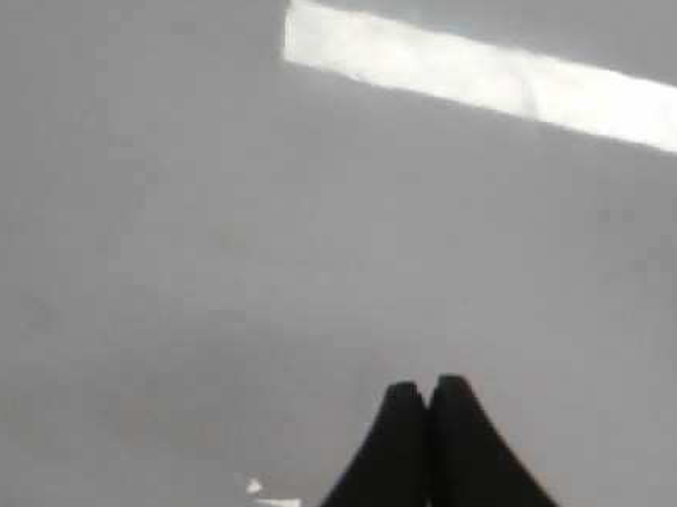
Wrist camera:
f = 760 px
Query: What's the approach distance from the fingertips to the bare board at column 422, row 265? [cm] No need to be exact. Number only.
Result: 8
